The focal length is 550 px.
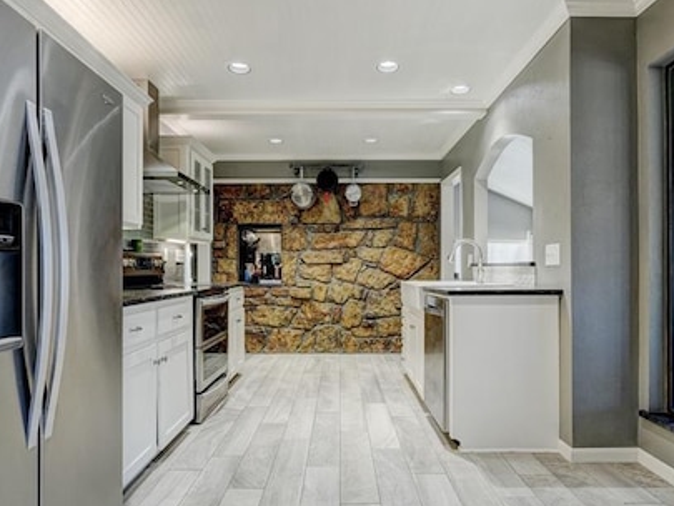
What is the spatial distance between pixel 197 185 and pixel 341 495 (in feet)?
10.3

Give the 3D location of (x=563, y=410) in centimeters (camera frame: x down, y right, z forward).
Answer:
(89, 128, 305)

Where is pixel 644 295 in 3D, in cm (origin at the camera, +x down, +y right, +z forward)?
(23, 163, 286)

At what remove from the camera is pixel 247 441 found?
3292mm

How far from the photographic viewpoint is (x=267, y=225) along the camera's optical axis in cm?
706

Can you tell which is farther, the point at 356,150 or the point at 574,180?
the point at 356,150

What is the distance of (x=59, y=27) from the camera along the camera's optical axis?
2.32 meters

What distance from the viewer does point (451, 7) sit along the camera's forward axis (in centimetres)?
302

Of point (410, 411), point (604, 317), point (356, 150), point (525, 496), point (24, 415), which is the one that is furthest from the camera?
point (356, 150)

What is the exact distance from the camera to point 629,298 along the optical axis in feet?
9.64

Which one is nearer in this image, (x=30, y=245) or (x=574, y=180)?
(x=30, y=245)

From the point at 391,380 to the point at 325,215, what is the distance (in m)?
2.57

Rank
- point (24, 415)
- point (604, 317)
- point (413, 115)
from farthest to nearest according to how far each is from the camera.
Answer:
1. point (413, 115)
2. point (604, 317)
3. point (24, 415)

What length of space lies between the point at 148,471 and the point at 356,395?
2103mm

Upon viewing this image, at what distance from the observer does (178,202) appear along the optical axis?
17.8ft

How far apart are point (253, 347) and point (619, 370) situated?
482 centimetres

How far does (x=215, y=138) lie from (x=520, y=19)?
370 cm

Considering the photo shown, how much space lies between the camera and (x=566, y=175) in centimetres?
302

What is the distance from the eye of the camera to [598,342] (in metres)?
2.93

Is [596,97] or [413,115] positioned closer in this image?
[596,97]

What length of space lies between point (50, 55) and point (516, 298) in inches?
101

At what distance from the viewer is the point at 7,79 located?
140 cm

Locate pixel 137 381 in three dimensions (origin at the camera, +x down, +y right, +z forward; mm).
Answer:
(629, -970, 2649)
